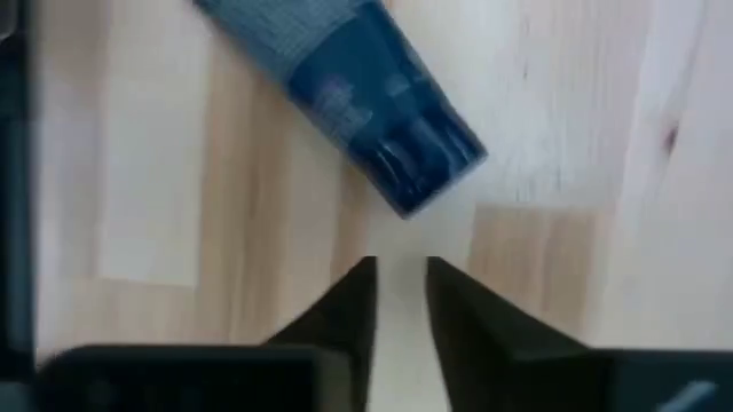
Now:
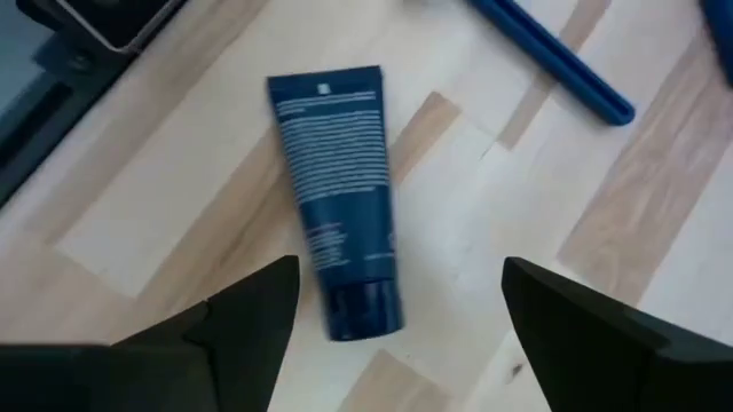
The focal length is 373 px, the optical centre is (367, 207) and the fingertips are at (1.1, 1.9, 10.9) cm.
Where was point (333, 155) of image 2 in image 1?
[288, 4]
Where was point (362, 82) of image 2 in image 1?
out of view
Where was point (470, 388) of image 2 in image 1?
[615, 196]
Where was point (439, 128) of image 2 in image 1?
out of view
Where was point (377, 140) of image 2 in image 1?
out of view
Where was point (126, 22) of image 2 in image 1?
out of view
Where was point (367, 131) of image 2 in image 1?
out of view
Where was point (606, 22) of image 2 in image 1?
out of view
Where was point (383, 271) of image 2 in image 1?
[423, 97]
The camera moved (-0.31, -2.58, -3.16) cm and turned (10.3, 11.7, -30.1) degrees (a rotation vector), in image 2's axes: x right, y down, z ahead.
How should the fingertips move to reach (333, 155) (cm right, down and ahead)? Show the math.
Same point in image 1: (288, 4)
Lens distortion: small
Corrected for the turn = (288, 4) rotated by (-10.3, -11.7, 30.1) degrees = (311, 46)
Shift in y = 46 - 155 = -109 px
Pixels from centre = 46 - 207 = -161 px
Depth = (focal length * move down - pixels from centre * move ahead) / shift = (373 * (-2.58) - (-161) * (-3.16)) / (-109) = (-962.34 - 508.76) / (-109) = -1471.1 / (-109) = 13.5 cm
Right of the camera = (x - centre x) * depth / focal length = (333 - 367) * 13.5 / 373 = -1.2 cm
Down from the camera = (y - centre y) * depth / focal length = (155 - 207) * 13.5 / 373 = -1.9 cm
Offset = (right, down, depth) - fingertips = (-1.2, -1.9, 13.5) - (1.1, 1.9, 10.9) = (-2.3, -3.8, 2.6) cm
Would closing now pinch that exact spot? no
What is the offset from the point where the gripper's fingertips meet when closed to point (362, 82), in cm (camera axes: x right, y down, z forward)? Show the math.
Same point in image 1: out of view, so can't triangulate
Depth by eye ≈ 14.0 cm
Right of the camera = (x - centre x) * depth / focal length = (362 - 367) * 14.0 / 373 = -0.2 cm
Down from the camera = (y - centre y) * depth / focal length = (82 - 207) * 14.0 / 373 = -4.7 cm
Offset = (right, down, depth) - fingertips = (-0.2, -4.7, 14.0) - (1.1, 1.9, 10.9) = (-1.3, -6.6, 3.1) cm
Would closing now pinch that exact spot? no
